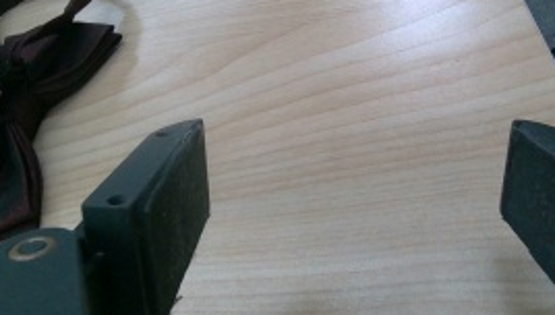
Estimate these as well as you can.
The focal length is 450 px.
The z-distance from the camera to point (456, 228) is 12.1 cm.
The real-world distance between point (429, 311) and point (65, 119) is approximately 17.4 cm.
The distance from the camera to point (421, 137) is 14.2 cm.
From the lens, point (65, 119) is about 21.0 cm away.
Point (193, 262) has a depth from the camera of 14.5 cm.
